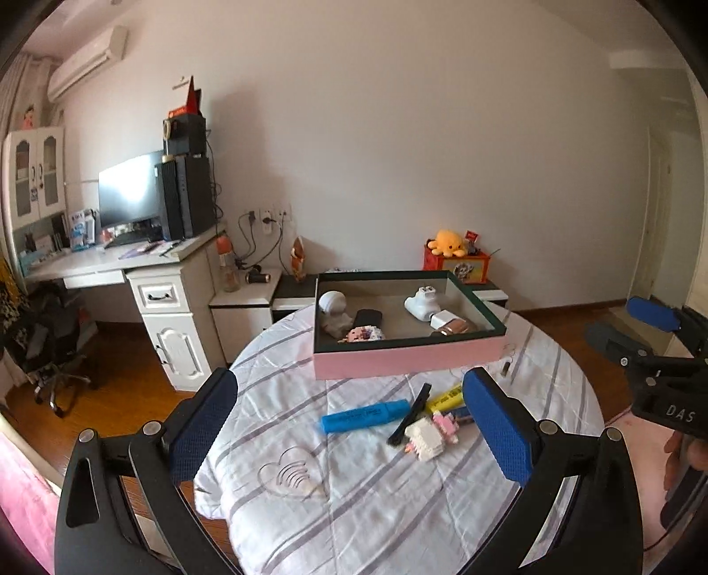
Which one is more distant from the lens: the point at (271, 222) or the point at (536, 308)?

The point at (536, 308)

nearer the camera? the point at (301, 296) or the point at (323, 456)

The point at (323, 456)

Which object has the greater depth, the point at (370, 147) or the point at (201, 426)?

The point at (370, 147)

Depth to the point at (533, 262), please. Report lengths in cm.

159 centimeters

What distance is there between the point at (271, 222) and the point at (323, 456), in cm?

131 centimeters

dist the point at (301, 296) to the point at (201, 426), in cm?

121 centimeters

